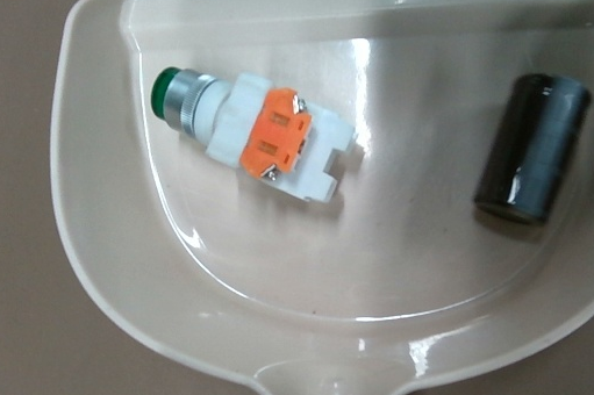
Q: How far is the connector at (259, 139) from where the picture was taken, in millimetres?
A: About 181 millimetres.
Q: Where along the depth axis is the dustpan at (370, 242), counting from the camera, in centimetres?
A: About 20.0 centimetres.
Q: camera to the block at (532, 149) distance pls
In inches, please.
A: About 6.9 inches.
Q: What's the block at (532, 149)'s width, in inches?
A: About 1.2 inches.
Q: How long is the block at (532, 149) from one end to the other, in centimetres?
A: About 5.8 centimetres.
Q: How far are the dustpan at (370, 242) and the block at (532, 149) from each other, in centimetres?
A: About 7.6 centimetres.
